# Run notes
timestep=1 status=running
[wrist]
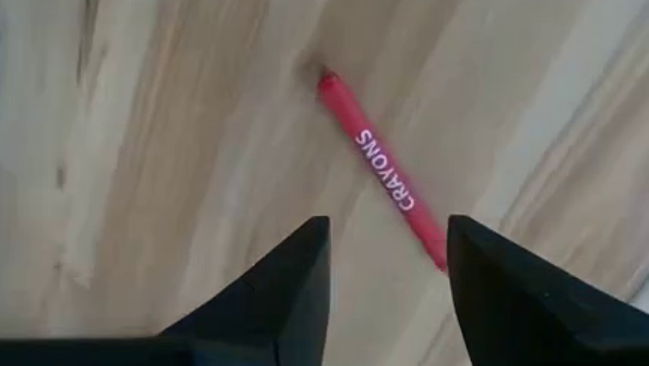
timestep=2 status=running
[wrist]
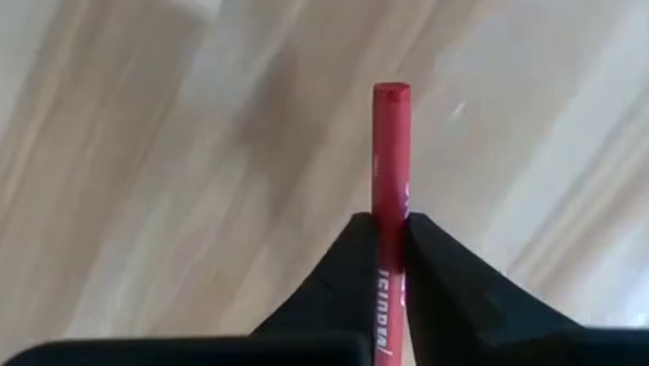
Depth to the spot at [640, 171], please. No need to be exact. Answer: 134 millimeters
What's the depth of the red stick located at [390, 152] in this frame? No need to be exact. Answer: 97 millimeters
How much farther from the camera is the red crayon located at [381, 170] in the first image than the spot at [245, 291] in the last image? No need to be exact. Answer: 27 millimeters
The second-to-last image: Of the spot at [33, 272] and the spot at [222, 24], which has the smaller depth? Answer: the spot at [222, 24]
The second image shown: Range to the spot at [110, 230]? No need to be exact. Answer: 131 millimeters
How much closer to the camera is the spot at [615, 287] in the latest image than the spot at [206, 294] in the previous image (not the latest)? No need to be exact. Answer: 49 millimeters
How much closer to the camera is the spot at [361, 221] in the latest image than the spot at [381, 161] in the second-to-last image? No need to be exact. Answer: 64 millimeters
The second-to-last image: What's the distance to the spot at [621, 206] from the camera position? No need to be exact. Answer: 169 millimeters
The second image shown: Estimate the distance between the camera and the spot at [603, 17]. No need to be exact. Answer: 119 millimeters
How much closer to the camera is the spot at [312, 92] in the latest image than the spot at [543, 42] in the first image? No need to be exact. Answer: 26 millimeters
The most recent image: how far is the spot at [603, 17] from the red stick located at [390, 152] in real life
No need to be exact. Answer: 73 millimeters
